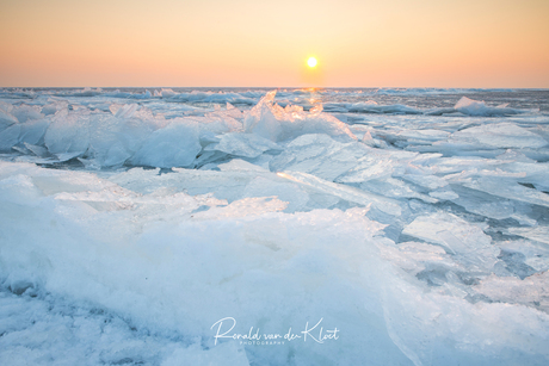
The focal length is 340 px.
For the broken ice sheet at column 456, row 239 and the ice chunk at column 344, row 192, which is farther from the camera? It's the ice chunk.
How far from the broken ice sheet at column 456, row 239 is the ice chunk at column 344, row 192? approx 0.81m
